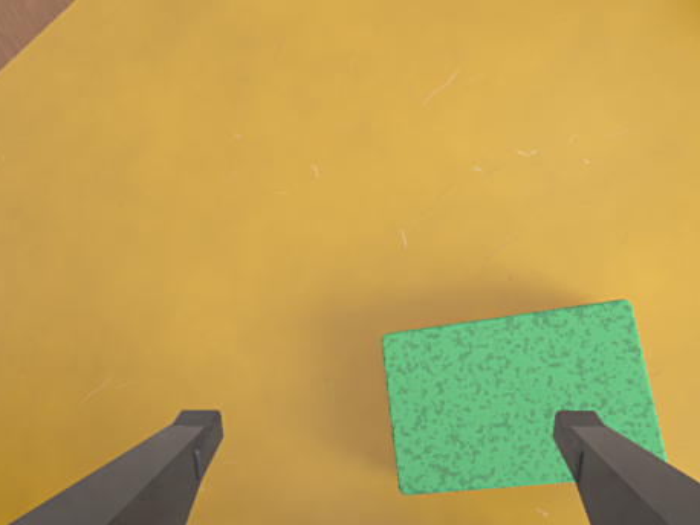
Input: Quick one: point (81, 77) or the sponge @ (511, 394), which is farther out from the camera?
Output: Point (81, 77) lies farther out.
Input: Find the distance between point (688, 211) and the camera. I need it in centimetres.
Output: I'd say 20.6 cm.
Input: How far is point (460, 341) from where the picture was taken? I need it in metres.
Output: Close to 0.198 m.
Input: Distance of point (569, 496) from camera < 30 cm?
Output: Yes.
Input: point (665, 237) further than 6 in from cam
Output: Yes.
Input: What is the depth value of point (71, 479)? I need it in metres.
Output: It's about 0.263 m away.
